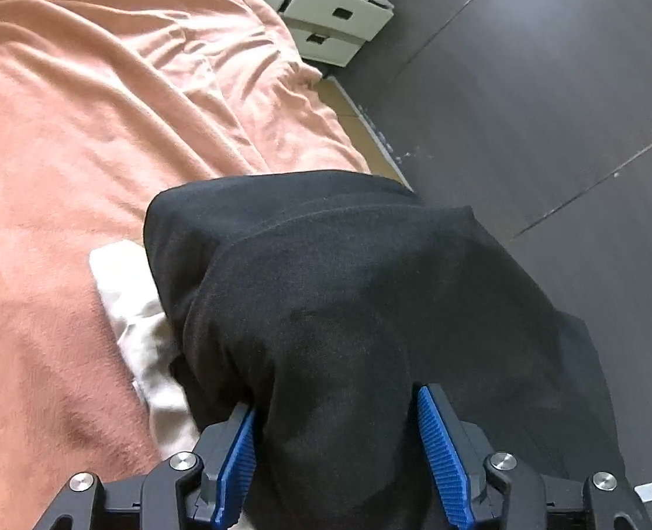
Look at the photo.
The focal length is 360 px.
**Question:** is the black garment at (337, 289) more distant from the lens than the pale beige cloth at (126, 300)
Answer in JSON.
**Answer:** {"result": false}

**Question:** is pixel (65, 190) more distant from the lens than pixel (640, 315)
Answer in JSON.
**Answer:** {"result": false}

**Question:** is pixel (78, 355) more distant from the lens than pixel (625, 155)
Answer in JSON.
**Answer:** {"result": false}

